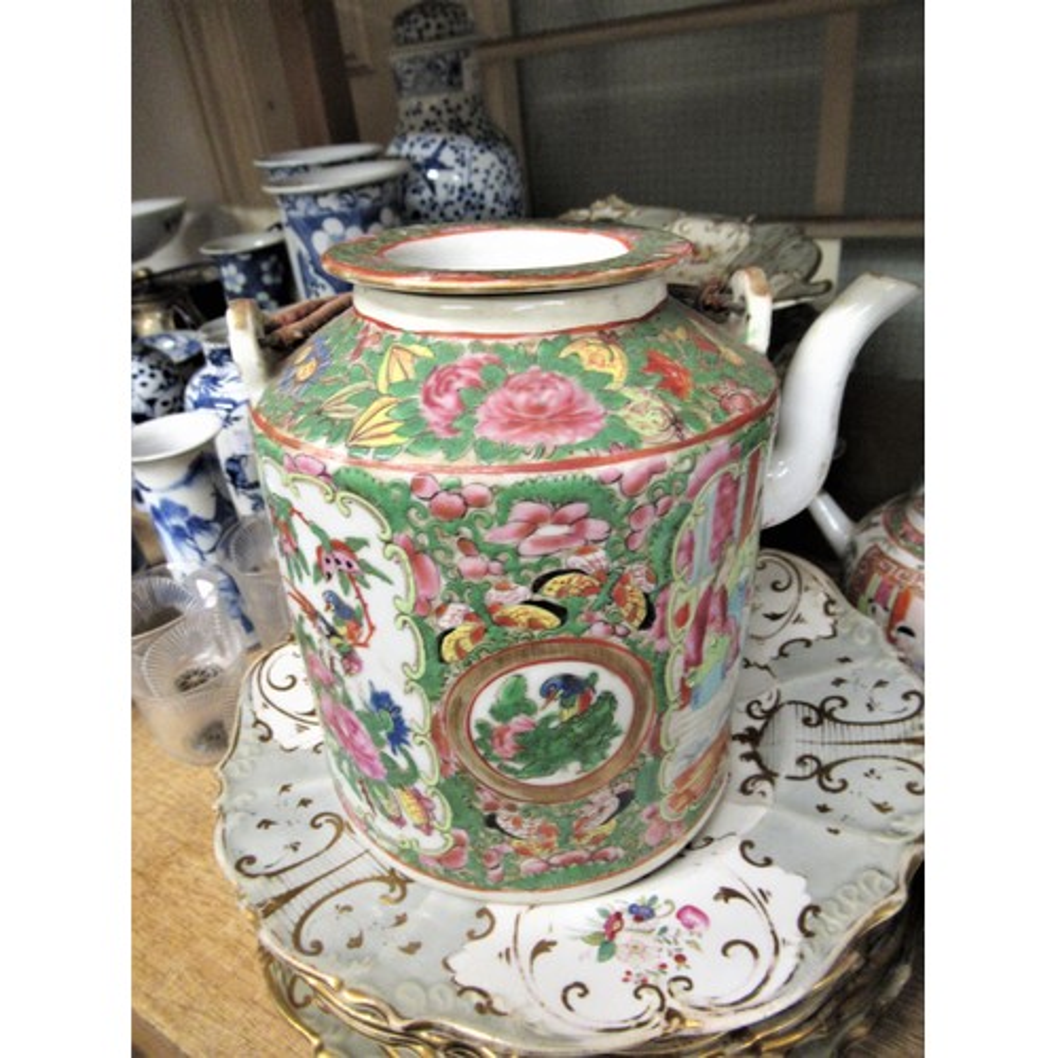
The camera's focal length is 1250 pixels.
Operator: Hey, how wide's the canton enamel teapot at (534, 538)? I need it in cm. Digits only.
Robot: 17.0
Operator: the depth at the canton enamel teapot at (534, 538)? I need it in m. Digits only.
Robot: 0.296
